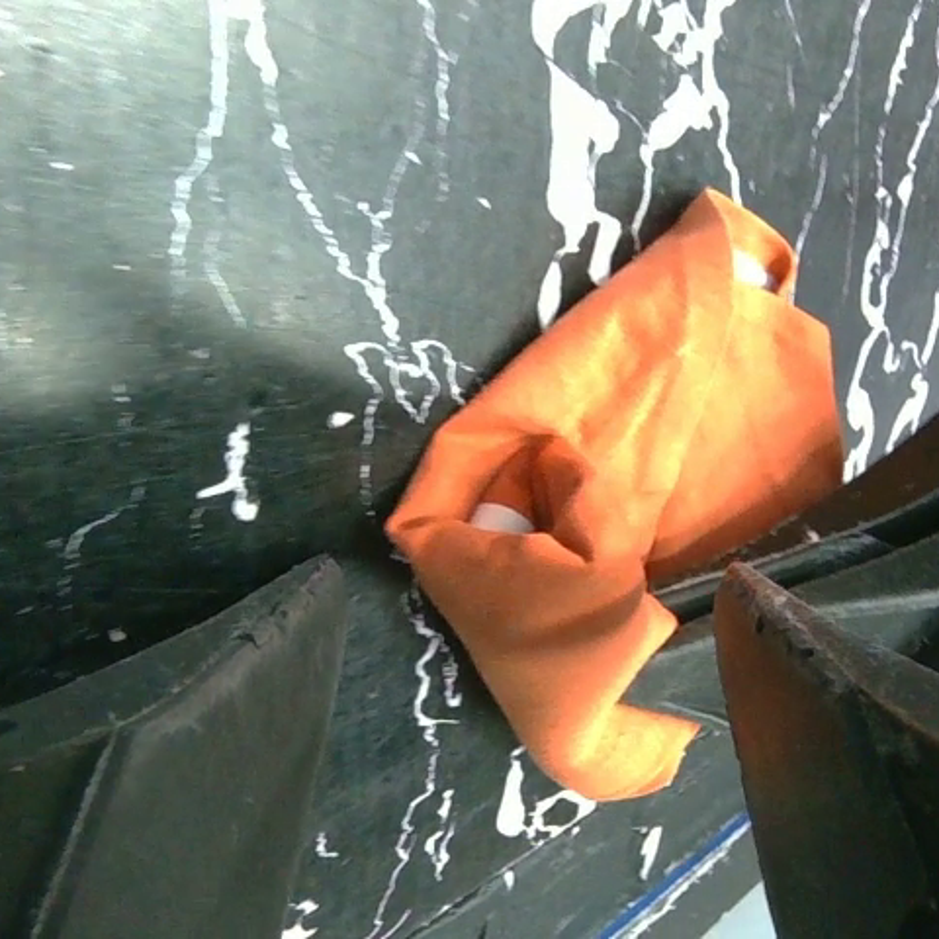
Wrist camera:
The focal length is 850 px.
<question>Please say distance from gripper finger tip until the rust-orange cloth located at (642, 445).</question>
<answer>It's 3.8 centimeters.</answer>
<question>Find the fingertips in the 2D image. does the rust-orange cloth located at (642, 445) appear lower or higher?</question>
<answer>The rust-orange cloth located at (642, 445) is higher in the 2D image.</answer>
